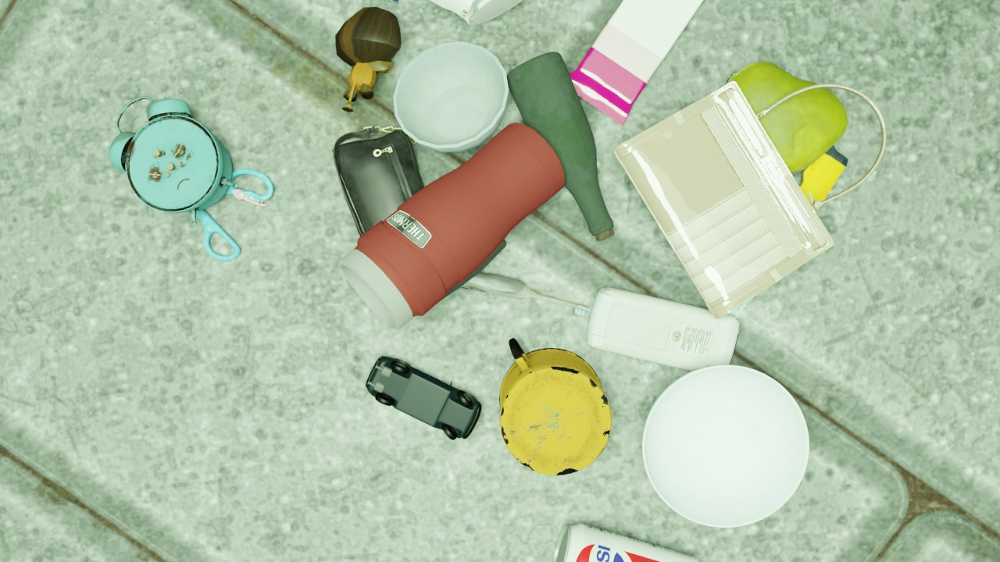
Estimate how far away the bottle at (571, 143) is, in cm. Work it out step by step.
Edge pixels: (530, 59), (603, 240)
Real span parallel to the image plane: about 18.0 cm
Span in the image = sqrt((603 - 530)^2 + (240 - 59)^2) = 195 px
Focal length: about 720 px
Distance from the camera = focal length * real span / span in the image = 720 * 18.0 / 195 = 66.5 cm
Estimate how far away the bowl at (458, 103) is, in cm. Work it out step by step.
Edge pixels: (393, 96), (509, 96)
Real span parallel to the image plane: about 10.6 cm
Span in the image = 509 - 393 = 116 px
Distance from the camera = focal length * real span / span in the image = 720 * 10.6 / 116 = 65.8 cm
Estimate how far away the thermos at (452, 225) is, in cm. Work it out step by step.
Edge pixels: (361, 298), (553, 149)
Real span parallel to the image plane: about 21.4 cm
Span in the image = sqrt((553 - 361)^2 + (298 - 149)^2) = 243 px
Distance from the camera = focal length * real span / span in the image = 720 * 21.4 / 243 = 63.4 cm
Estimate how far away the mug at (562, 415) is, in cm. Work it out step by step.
Edge pixels: (555, 348), (555, 475)
Real span parallel to the image plane: about 11.6 cm
Span in the image = 475 - 348 = 127 px
Distance from the camera = focal length * real span / span in the image = 720 * 11.6 / 127 = 65.8 cm
